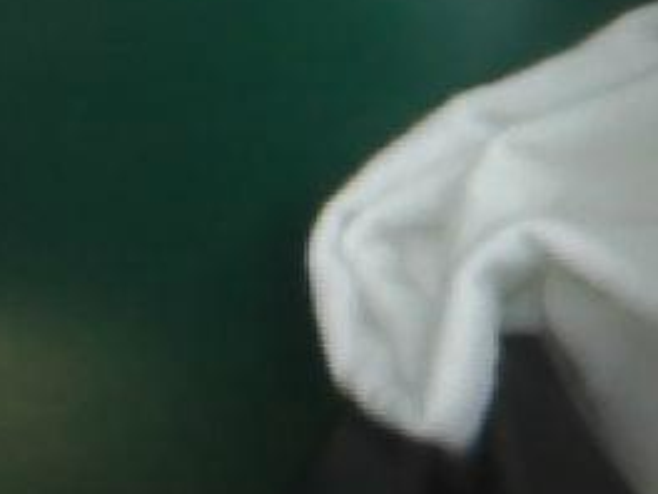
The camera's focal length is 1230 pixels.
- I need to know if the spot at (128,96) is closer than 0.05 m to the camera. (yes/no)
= No
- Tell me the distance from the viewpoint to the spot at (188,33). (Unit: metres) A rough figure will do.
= 0.11
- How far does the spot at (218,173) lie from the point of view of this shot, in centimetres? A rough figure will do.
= 12
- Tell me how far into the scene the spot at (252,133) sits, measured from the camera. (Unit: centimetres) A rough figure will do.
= 12
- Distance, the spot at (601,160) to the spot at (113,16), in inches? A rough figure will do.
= 2
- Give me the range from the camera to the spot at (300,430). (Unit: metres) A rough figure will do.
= 0.13
